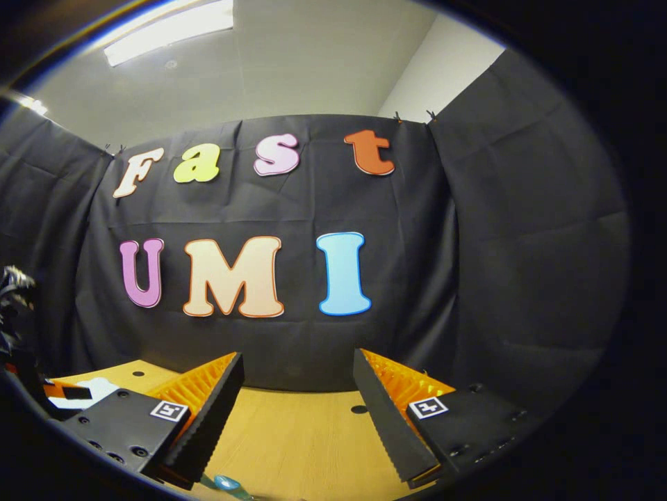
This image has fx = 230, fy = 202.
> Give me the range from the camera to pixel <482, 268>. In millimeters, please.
696
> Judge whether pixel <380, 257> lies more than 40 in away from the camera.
No.
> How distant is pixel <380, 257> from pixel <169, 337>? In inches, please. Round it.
34
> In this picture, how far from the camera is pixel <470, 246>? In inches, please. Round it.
30
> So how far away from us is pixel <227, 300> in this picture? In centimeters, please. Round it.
67
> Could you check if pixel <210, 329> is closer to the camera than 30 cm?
No.
